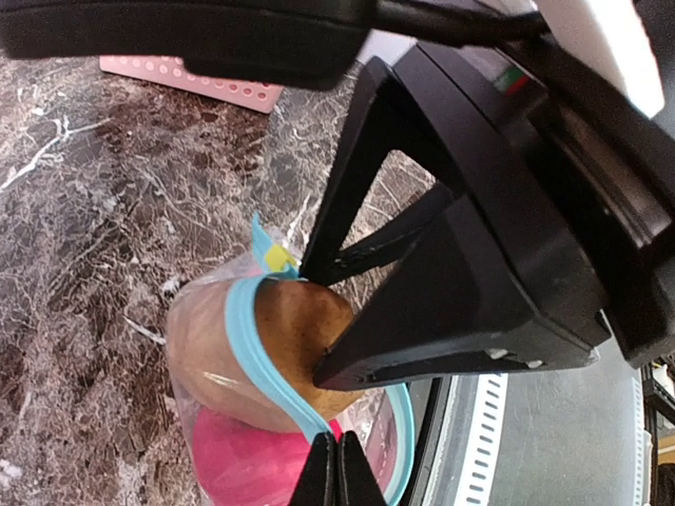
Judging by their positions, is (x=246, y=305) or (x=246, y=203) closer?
(x=246, y=305)

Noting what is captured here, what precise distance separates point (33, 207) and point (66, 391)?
5.37 inches

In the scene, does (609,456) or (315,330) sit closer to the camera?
(315,330)

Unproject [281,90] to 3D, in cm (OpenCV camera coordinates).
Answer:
(-4.5, -15.7, 32.0)

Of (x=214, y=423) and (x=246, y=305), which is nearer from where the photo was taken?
(x=246, y=305)

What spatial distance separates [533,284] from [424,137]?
65mm

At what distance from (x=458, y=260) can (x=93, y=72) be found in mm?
396

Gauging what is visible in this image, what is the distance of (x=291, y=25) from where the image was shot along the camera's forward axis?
0.032 meters

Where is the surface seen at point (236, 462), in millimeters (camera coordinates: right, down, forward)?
(-37, 83, 125)

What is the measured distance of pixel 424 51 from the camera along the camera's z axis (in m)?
0.071

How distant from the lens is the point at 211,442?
132mm

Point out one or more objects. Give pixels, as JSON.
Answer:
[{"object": "pink basket", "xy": [190, 79]}]

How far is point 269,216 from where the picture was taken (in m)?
0.286

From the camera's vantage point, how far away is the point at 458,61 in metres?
0.061

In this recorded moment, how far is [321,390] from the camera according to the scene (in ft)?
0.363

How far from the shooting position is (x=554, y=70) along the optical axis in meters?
0.044

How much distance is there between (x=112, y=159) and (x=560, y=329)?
304 mm

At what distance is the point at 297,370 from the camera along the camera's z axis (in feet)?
0.352
